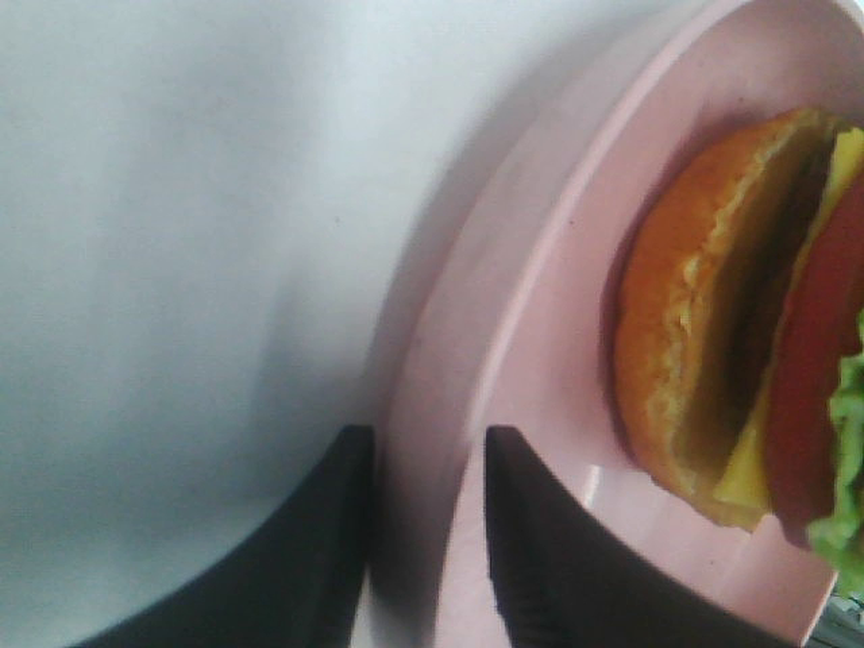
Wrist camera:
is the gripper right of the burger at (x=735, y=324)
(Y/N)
N
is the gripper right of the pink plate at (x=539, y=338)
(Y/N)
N
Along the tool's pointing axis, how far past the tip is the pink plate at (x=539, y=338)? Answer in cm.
Approx. 3.0 centimetres.
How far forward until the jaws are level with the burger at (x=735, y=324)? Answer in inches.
1.2 inches or so.
